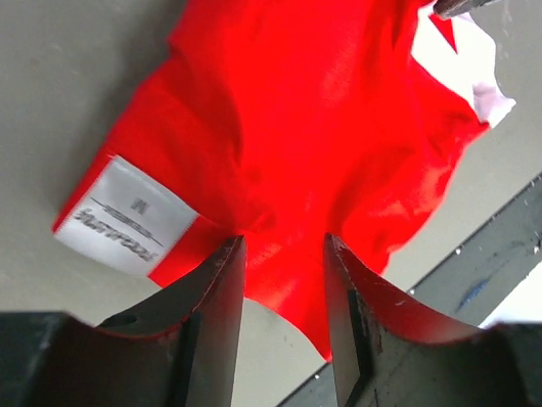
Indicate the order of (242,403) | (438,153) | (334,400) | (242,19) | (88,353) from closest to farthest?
1. (88,353)
2. (242,19)
3. (438,153)
4. (242,403)
5. (334,400)

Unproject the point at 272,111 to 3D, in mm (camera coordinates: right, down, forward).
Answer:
(1, -32, 139)

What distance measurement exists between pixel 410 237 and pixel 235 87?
4.72 inches

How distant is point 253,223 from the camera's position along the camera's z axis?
14.5 centimetres

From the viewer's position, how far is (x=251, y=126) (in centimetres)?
12.8

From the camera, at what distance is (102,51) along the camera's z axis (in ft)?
0.430

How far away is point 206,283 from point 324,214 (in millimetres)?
99

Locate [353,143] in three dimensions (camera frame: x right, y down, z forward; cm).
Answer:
(3.7, -2.7, 17.7)

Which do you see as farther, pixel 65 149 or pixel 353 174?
pixel 353 174

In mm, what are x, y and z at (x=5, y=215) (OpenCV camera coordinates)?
(-89, 4, 135)

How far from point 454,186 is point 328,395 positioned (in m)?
0.172

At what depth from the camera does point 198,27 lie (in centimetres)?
11.8

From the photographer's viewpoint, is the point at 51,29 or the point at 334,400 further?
the point at 334,400

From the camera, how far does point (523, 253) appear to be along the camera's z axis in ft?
1.232

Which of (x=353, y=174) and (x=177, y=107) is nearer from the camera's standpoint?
(x=177, y=107)

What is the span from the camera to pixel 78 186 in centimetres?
12.9

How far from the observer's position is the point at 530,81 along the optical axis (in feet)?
0.918

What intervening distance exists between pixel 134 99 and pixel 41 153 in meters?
0.037

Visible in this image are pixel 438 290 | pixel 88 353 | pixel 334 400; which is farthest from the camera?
pixel 438 290

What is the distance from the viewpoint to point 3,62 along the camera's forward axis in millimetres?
119

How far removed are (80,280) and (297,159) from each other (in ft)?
0.319

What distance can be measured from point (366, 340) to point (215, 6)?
3.98 inches

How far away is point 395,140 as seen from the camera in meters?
0.176
